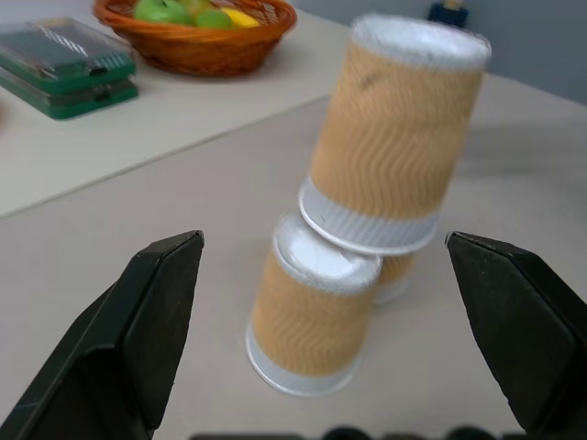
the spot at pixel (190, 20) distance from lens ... 49.5cm
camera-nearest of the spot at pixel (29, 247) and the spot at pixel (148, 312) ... the spot at pixel (148, 312)
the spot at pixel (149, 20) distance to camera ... 46.8cm
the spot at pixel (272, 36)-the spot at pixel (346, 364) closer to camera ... the spot at pixel (346, 364)
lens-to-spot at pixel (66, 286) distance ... 22.8cm
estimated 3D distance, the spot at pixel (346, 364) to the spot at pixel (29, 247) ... 22.6cm
